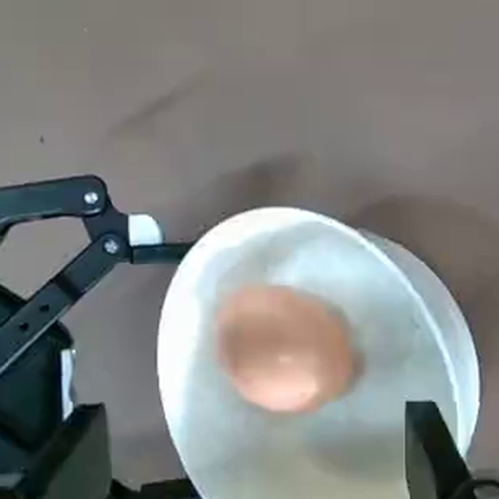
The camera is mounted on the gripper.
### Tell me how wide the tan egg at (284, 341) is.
4.7 cm or so.

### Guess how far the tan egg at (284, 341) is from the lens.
It's roughly 21.4 cm from the lens.

